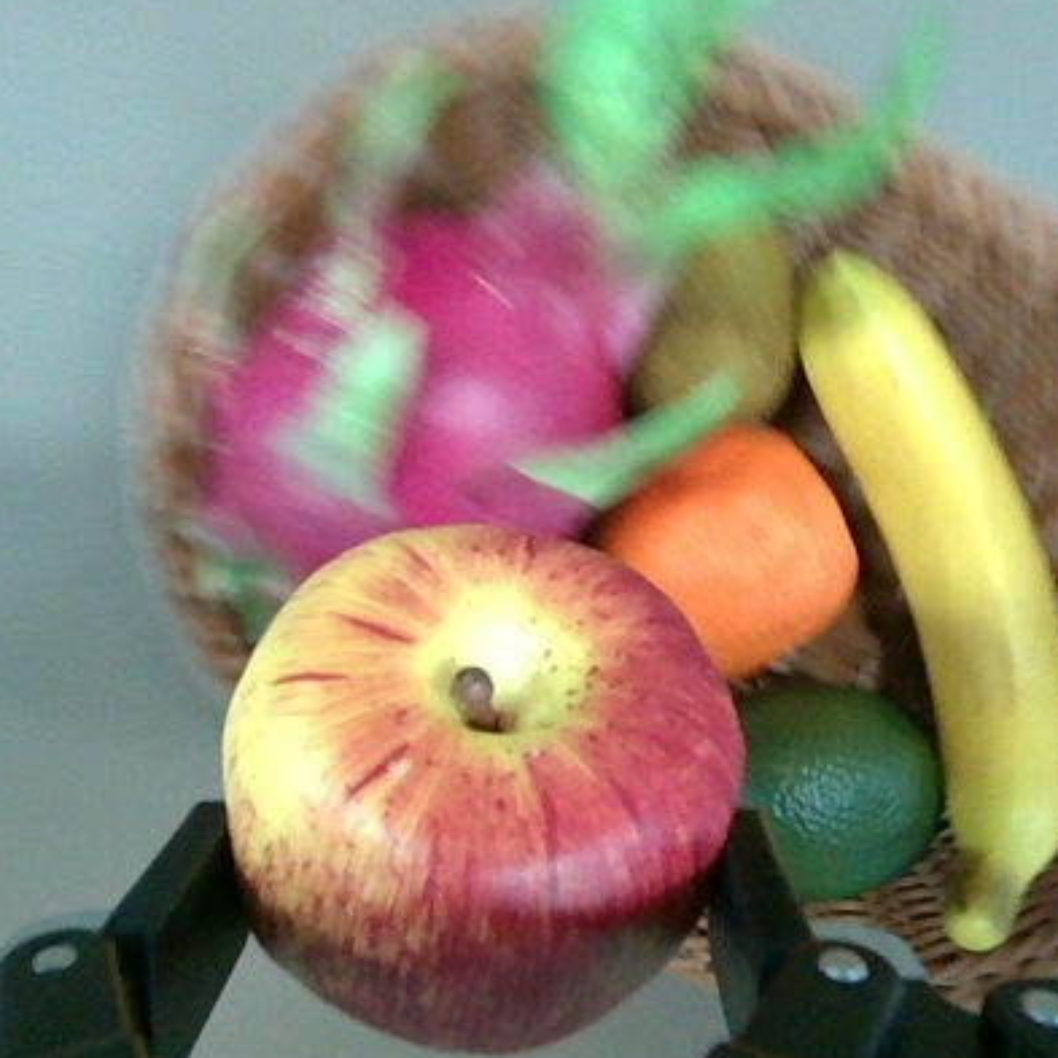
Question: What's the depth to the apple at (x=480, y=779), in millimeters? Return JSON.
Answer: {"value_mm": 123}

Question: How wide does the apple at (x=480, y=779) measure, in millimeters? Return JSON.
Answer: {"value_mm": 64}

